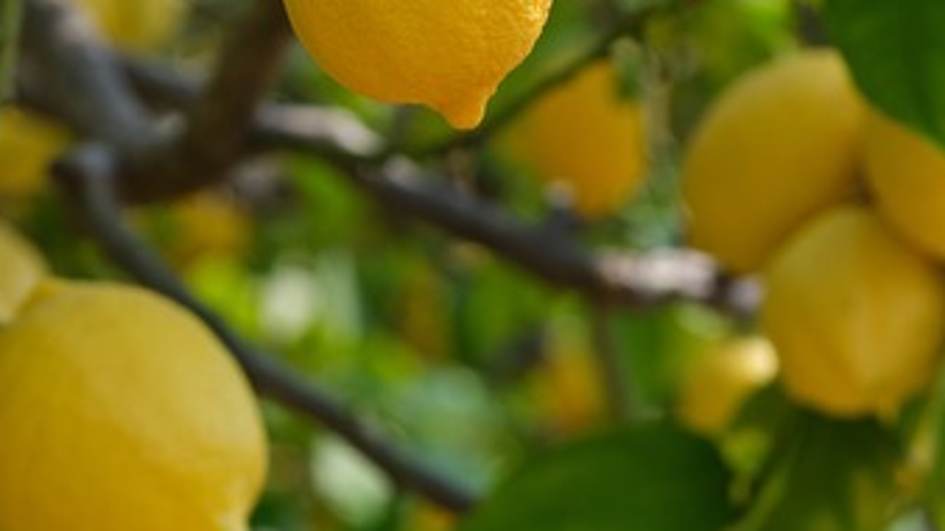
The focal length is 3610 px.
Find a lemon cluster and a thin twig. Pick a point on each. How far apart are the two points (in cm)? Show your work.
Lemon cluster: pixel (29, 434), depth ≈ 83.6 cm
Thin twig: pixel (247, 356), depth ≈ 107.7 cm
Offset in the image plane ≈ 2.0 cm
Depth offset = 107.7 - 83.6 = 24.1 cm
Distance = √(offset in the image plane² + depth offset²) = √(2.0² + 24.1²) = 24.2 cm
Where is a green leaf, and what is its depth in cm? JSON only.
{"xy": [602, 507], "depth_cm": 107.3}
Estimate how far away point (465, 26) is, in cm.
67.2
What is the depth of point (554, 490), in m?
1.08
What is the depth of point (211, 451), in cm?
84.9
